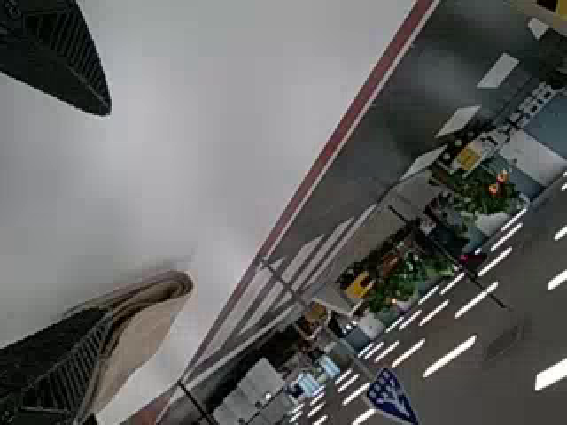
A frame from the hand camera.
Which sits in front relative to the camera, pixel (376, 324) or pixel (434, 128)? Pixel (434, 128).
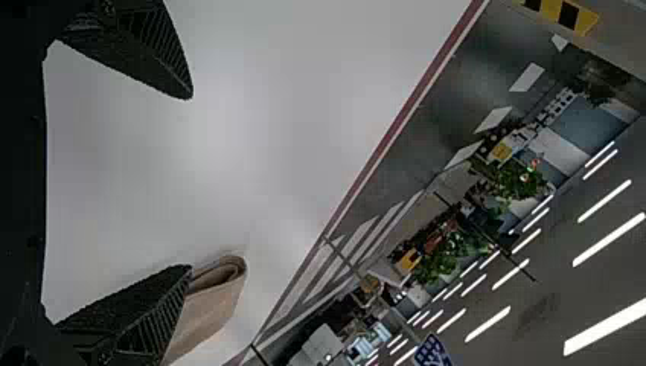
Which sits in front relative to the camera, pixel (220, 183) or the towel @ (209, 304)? Pixel (220, 183).
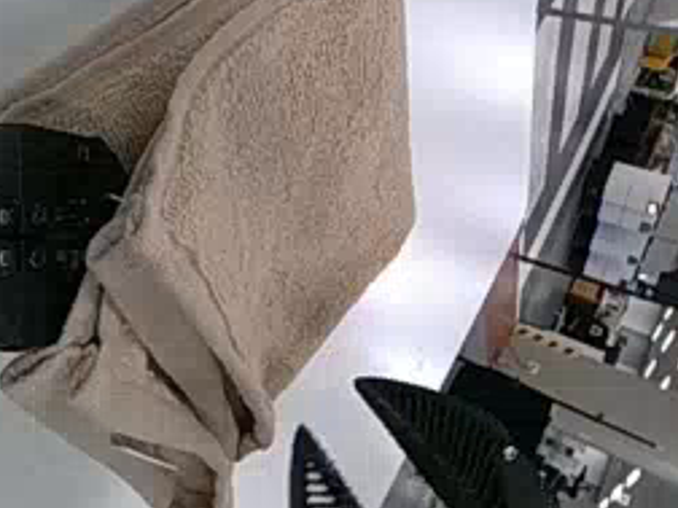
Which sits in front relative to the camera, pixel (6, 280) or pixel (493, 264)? Pixel (6, 280).
